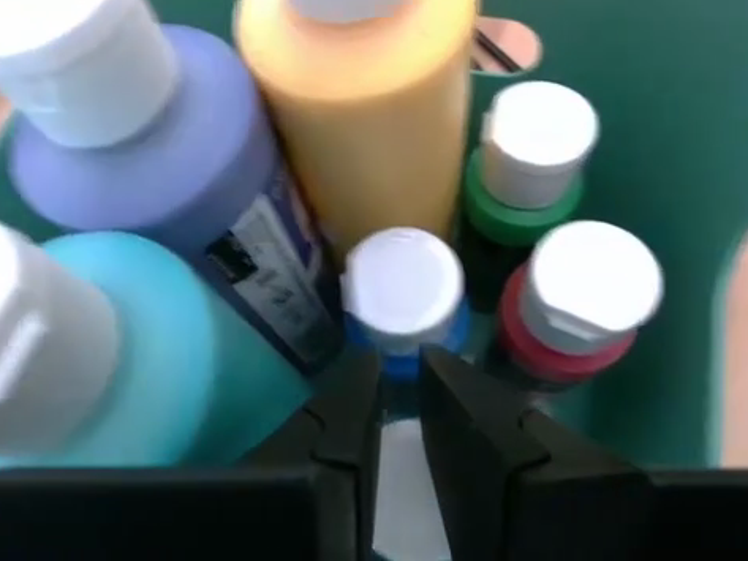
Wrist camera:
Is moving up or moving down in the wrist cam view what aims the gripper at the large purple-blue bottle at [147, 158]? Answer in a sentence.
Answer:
Judging by the wrist camera, the tool tip reaches alignment with the large purple-blue bottle at [147, 158] by moving up.
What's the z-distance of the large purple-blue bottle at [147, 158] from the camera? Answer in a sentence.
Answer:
From the viewpoint of this photo, the large purple-blue bottle at [147, 158] is 8.9 cm away.
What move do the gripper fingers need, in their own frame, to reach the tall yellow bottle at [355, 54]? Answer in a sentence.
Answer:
The arm brings its fingertips to the tall yellow bottle at [355, 54] by translating the gripper 1.0 cm to the left, 6.2 cm up and 0.5 cm forward.
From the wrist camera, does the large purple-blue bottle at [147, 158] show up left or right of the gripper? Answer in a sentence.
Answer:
Relative to the gripper, the large purple-blue bottle at [147, 158] is on the left.
